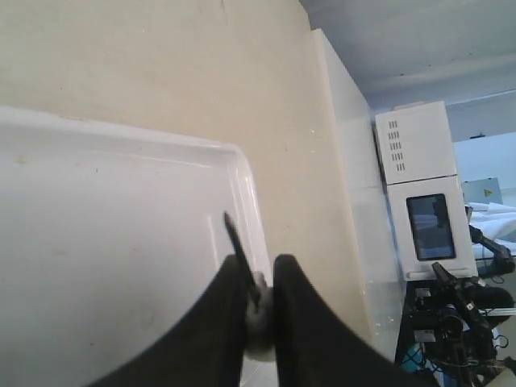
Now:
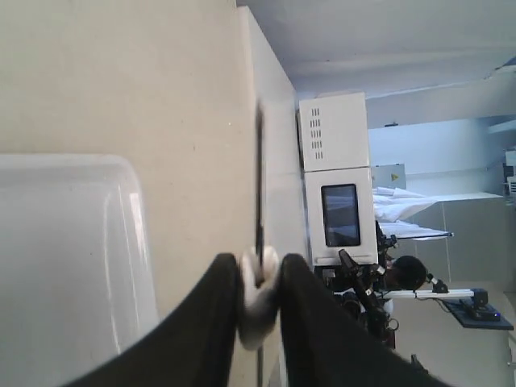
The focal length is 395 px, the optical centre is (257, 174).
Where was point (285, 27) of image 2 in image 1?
[355, 45]
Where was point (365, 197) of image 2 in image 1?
[456, 206]
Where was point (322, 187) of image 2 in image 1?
[408, 199]
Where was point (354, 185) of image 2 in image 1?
[442, 195]
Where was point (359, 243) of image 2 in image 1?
[454, 256]
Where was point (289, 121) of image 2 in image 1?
[366, 135]
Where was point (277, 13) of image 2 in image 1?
[347, 33]
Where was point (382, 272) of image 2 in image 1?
[483, 284]
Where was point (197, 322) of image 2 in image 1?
on the gripper
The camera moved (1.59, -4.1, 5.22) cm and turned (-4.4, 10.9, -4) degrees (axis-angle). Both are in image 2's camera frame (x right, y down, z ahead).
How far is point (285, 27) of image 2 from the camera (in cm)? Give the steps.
In image 1: (355, 45)
Lens distortion: small
Without the rotation = (355, 45) rotated by (4.4, -10.9, 4) degrees = (289, 20)
Shift in y = 20 - 27 = -7 px, too small to triangulate
Depth ≈ 118.6 cm
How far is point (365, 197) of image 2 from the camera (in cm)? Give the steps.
In image 1: (456, 206)
Lens distortion: small
Without the rotation = (456, 206) rotated by (4.4, -10.9, 4) degrees = (367, 185)
Shift in y = 185 - 197 = -12 px
Pixels from centre = 185 - 174 = 11 px
Depth = (focal length · move down - pixels from centre · move ahead) / shift = (395 · (-4.1) - 11 · 5.22) / (-12) = (-1619.5 - 57.42) / (-12) = -1676.92 / (-12) = 139.7 cm
